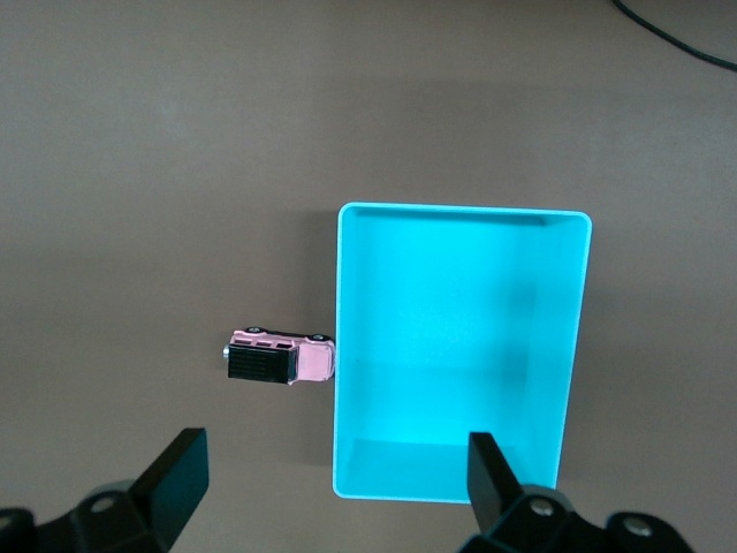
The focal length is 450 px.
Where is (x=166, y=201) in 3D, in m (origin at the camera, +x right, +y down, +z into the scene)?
(-0.243, -0.092, 0.525)

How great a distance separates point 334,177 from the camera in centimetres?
51.3

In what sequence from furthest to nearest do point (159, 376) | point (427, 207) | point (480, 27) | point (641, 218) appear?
point (159, 376) → point (641, 218) → point (480, 27) → point (427, 207)

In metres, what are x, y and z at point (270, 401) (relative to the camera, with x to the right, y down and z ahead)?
(-0.130, 0.159, 0.573)

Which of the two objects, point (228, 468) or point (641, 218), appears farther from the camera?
point (228, 468)

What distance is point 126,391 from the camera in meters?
0.58

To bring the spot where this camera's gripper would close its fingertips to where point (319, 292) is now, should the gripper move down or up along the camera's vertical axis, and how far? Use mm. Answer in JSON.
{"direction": "up", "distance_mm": 43}

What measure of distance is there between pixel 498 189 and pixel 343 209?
19.1 cm

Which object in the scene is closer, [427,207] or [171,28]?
[427,207]

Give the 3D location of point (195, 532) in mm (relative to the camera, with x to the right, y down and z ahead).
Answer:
(-246, 355, 615)

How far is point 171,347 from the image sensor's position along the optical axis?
1.845 ft

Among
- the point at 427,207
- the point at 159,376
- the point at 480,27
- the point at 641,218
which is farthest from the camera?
the point at 159,376

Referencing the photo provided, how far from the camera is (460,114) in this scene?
0.49 m

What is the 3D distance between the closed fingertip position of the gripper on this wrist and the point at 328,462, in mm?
463

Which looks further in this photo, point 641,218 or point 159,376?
point 159,376

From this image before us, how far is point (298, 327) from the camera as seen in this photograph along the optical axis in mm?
552

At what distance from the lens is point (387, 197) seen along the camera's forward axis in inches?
20.29

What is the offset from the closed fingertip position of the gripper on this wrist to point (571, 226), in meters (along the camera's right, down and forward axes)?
(0.208, -0.111, 0.273)

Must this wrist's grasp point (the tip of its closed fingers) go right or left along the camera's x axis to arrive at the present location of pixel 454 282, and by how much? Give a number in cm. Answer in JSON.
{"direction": "right", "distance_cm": 10.9}

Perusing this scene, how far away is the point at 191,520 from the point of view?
611 mm

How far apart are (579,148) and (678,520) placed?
0.50 metres

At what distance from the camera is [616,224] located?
0.51 m

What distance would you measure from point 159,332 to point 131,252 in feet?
0.34

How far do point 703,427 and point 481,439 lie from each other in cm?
58.4

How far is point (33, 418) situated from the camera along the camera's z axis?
0.59 meters

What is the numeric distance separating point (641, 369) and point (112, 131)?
2.275ft

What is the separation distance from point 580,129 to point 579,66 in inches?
2.62
